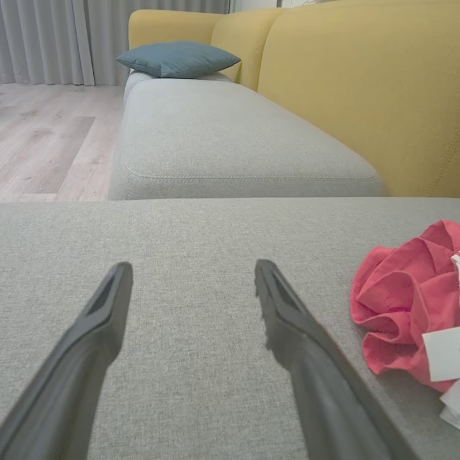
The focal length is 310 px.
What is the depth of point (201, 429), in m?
0.169
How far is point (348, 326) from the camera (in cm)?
22.7
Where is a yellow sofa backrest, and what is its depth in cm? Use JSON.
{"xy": [421, 96], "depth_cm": 59.4}
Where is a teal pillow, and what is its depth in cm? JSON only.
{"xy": [177, 58], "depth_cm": 148.6}
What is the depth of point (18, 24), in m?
2.919
